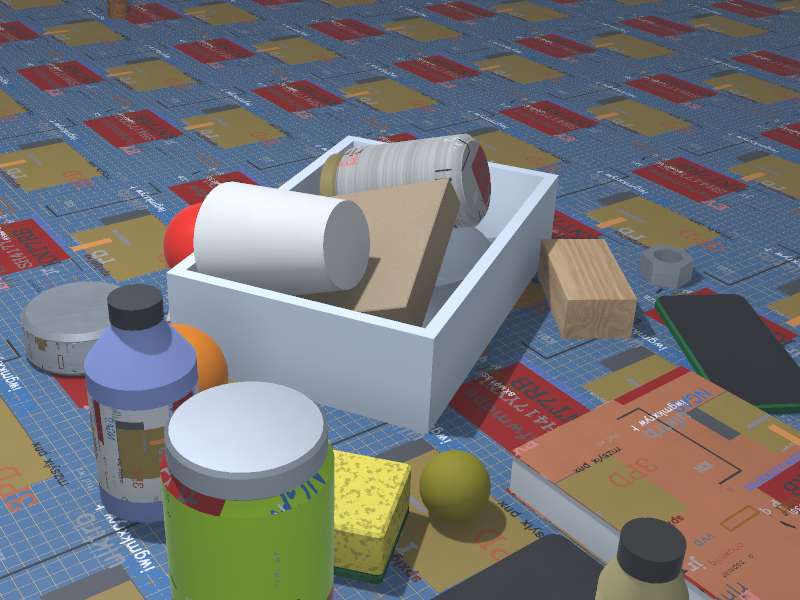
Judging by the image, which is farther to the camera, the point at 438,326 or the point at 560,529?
the point at 438,326

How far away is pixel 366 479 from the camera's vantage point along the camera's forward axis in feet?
2.06

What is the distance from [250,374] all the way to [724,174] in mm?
617

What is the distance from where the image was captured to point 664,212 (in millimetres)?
1058

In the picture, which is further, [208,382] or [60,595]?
[208,382]

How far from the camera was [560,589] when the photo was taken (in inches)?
23.47

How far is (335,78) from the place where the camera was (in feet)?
4.52

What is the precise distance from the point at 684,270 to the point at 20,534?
0.57 m

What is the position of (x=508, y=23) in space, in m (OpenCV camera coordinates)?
(0.164, -0.417, 1.638)

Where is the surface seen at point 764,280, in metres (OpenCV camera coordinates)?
(0.316, -0.017, 0.941)

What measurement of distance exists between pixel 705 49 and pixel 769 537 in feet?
3.59

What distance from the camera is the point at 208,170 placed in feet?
3.63

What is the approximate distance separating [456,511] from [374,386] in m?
0.13

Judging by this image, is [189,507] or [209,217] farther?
[209,217]

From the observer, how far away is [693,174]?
3.757 ft

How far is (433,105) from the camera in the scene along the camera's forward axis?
1.30 meters

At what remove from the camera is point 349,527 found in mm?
592
